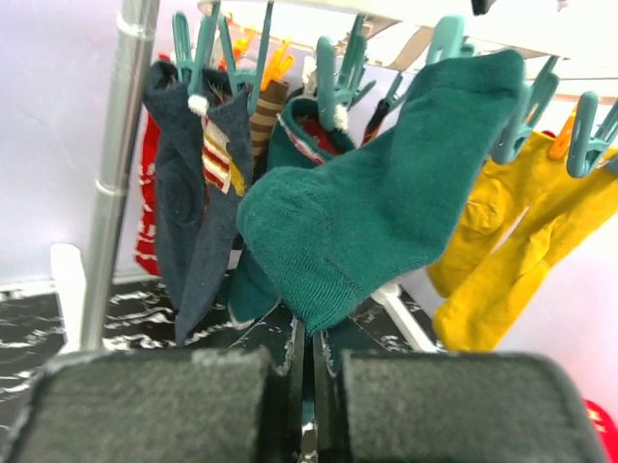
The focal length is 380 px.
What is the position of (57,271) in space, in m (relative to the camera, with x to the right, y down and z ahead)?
(-0.342, 0.048, 0.501)

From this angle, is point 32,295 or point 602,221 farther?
point 32,295

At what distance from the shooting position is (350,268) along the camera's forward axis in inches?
4.01

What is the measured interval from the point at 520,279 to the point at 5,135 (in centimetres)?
56.8

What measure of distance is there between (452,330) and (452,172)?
1.186 feet

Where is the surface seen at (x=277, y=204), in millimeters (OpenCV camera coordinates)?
(-10, -9, 109)

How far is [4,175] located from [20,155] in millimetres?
31

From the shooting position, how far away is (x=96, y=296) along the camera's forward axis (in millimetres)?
354

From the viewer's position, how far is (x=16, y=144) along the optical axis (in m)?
0.416

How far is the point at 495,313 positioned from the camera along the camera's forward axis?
0.397 meters

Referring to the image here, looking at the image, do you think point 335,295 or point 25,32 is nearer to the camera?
point 335,295

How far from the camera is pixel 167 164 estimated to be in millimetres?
315

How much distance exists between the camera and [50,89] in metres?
0.400

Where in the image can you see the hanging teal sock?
(386, 184)

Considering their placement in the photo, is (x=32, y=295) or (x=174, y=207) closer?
(x=174, y=207)

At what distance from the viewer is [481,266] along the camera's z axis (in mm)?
430

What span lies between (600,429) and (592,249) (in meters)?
0.243

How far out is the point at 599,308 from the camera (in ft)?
1.807
